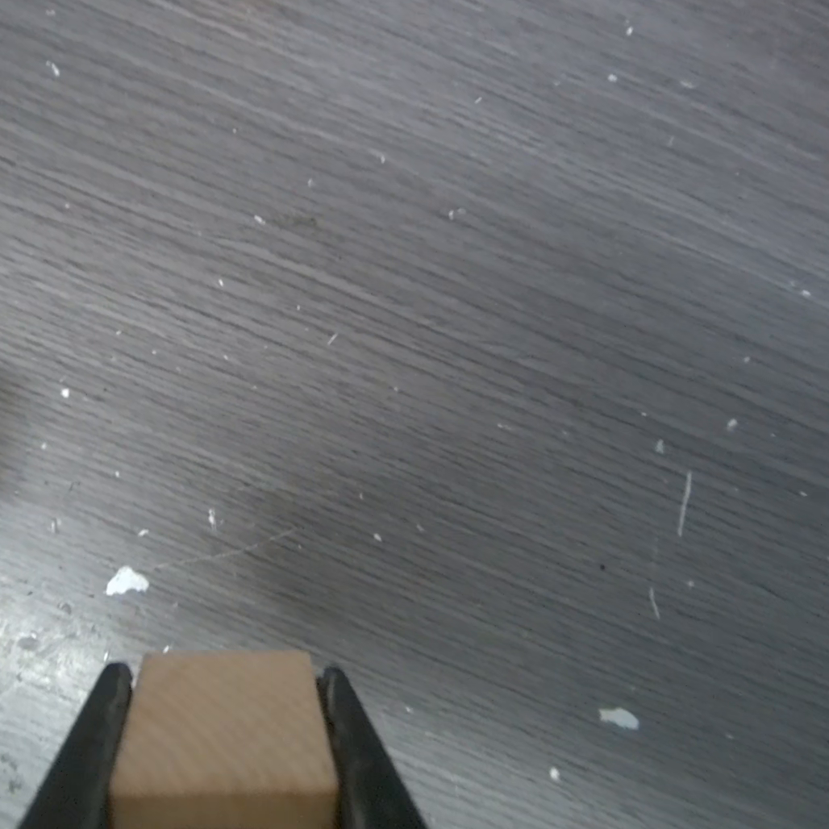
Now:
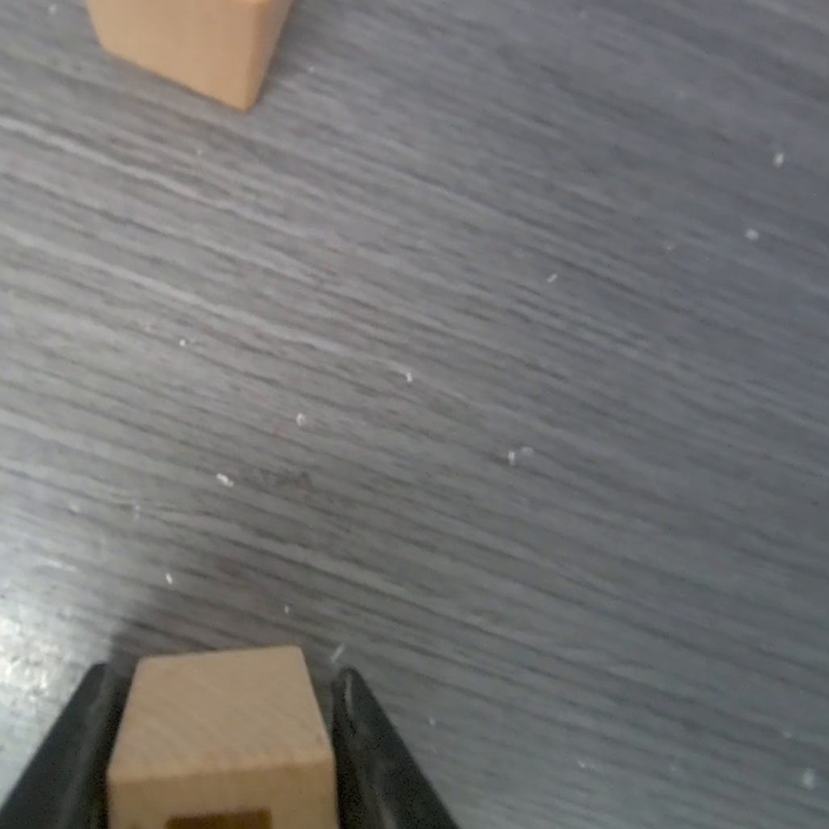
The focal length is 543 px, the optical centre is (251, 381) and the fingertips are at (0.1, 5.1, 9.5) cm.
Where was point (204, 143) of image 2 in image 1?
[252, 6]
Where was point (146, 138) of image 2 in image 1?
[215, 2]
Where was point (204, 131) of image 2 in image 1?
out of view
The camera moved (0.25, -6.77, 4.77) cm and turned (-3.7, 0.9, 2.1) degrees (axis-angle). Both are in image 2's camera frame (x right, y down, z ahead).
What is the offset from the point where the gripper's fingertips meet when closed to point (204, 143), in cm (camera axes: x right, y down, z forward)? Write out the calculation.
Same point in image 1: (252, 6)
Lens distortion: small, but non-square pixels can throw off triangulation
Depth ≈ 9.7 cm
Right of the camera ≈ -0.8 cm
Down from the camera ≈ -4.0 cm
Offset = (right, down, depth) − fingertips = (-0.8, -4.0, 9.7) − (0.1, 5.1, 9.5) = (-0.9, -9.1, 0.2) cm
Between the fingers? no
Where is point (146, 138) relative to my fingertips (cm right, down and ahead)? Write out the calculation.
Same point in image 1: (215, 2)
Lens distortion: small, but non-square pixels can throw off triangulation
Depth ≈ 9.7 cm
Right of the camera ≈ -1.9 cm
Down from the camera ≈ -4.1 cm
Offset = (right, down, depth) − fingertips = (-1.9, -4.1, 9.7) − (0.1, 5.1, 9.5) = (-2.0, -9.2, 0.2) cm
Between the fingers? no
